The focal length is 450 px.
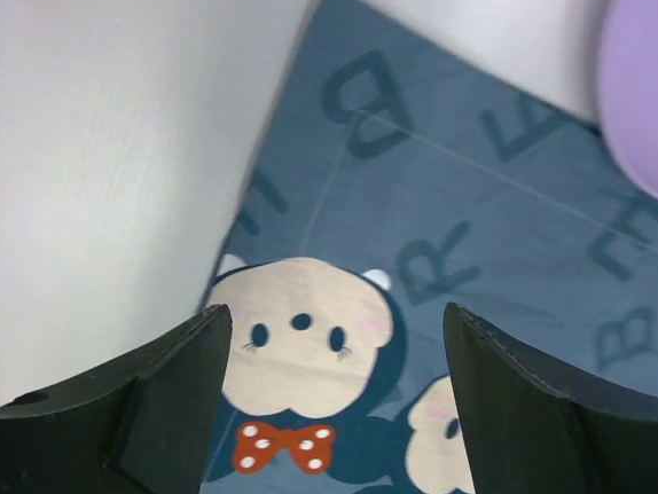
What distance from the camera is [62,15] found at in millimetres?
239

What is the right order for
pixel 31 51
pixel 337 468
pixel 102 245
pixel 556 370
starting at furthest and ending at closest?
pixel 337 468
pixel 102 245
pixel 31 51
pixel 556 370

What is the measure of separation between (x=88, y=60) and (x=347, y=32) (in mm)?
144

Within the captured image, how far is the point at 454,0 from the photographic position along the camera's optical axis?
0.258 metres

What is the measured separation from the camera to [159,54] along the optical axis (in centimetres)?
25.0

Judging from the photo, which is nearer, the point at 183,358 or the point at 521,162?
the point at 183,358

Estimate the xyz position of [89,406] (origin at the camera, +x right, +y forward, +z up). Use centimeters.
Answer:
(-3.7, 6.8, -2.5)

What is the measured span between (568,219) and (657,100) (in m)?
0.093

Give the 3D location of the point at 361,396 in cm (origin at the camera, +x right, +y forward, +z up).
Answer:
(2.5, 33.7, -11.3)

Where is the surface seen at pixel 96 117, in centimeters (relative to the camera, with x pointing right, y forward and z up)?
(-13.3, 25.7, 7.4)

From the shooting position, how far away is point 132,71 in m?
0.251

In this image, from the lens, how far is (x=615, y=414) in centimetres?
6.0

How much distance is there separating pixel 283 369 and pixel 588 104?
272 millimetres

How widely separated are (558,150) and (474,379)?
0.762 feet

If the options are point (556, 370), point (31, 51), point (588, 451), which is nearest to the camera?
point (588, 451)

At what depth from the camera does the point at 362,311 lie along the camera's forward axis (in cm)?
31.3

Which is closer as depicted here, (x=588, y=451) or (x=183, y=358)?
(x=588, y=451)

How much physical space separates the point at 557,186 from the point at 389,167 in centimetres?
11.8

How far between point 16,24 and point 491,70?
26.7 centimetres

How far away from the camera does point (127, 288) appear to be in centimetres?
29.2

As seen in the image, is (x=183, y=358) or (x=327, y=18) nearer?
(x=183, y=358)

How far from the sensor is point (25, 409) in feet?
0.209

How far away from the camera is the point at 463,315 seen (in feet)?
0.427
